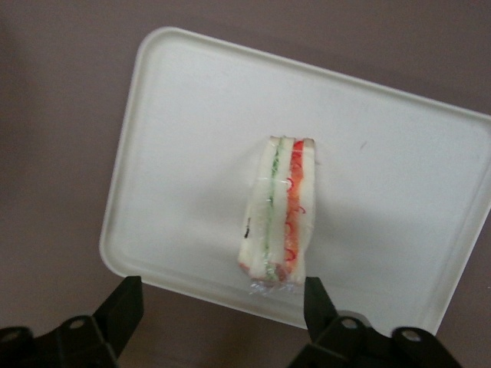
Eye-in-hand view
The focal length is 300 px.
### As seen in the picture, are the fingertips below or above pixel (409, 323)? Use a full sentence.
The fingertips appear above pixel (409, 323) in the picture.

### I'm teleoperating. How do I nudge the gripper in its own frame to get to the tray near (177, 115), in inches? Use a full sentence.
In the end effector's frame, the offset from the fingertips to the tray near (177, 115) is 2.3 in to the left, 4.0 in up and 6.4 in forward.

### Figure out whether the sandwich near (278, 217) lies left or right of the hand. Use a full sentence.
With respect to the fingers, the sandwich near (278, 217) is located on the right.

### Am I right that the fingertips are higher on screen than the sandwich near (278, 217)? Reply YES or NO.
NO.

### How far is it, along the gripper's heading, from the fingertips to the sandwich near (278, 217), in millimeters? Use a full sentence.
The axial distance from the jaws to the sandwich near (278, 217) is 110 mm.

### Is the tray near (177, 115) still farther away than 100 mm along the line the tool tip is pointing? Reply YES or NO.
YES

